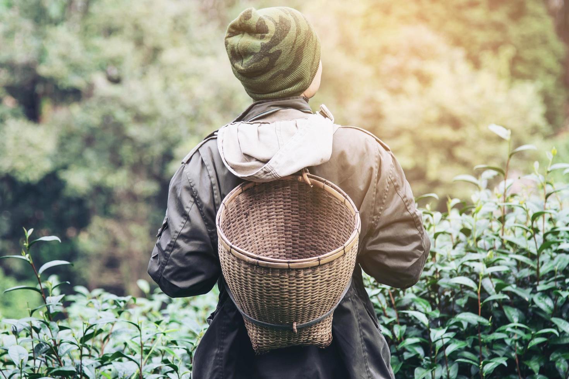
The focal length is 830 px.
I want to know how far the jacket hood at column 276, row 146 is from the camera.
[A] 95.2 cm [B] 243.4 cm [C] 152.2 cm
C

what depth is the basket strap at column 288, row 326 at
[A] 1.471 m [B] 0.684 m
A

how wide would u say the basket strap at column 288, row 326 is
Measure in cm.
1.0 cm.

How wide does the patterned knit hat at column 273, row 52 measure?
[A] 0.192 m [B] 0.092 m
A

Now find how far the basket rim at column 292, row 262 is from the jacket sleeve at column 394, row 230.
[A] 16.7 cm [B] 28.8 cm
B

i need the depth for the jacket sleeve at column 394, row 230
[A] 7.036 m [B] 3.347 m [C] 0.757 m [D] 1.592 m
D

